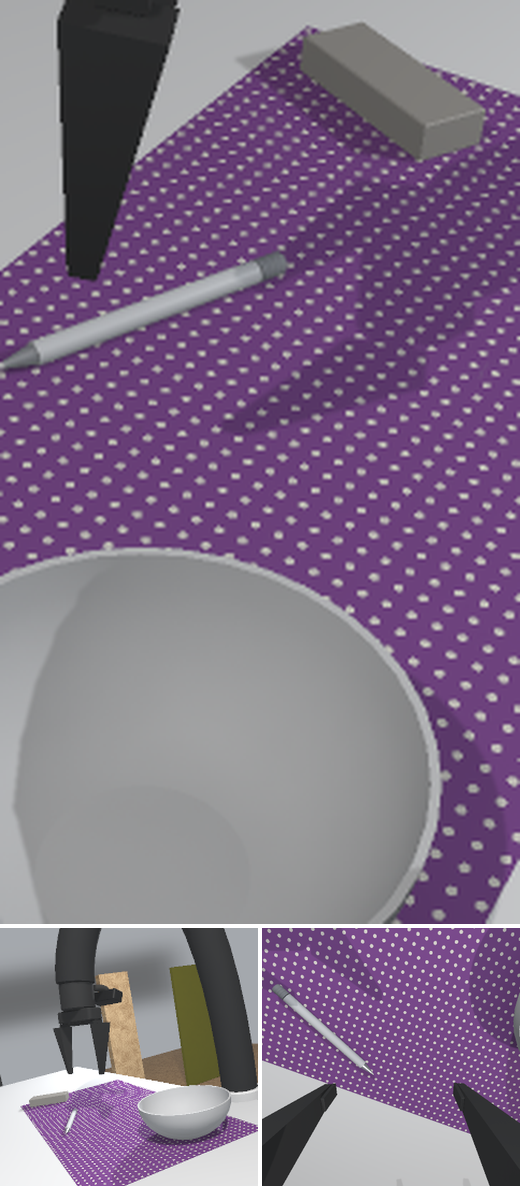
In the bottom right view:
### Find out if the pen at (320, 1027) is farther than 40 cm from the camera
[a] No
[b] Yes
a

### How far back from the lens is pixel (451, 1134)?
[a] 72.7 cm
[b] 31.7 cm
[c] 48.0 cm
b

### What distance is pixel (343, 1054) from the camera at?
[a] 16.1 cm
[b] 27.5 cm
b

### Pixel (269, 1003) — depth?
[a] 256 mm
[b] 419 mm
a

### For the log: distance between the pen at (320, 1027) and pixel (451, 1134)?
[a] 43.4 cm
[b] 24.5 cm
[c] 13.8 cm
b

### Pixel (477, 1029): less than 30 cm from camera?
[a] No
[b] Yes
b

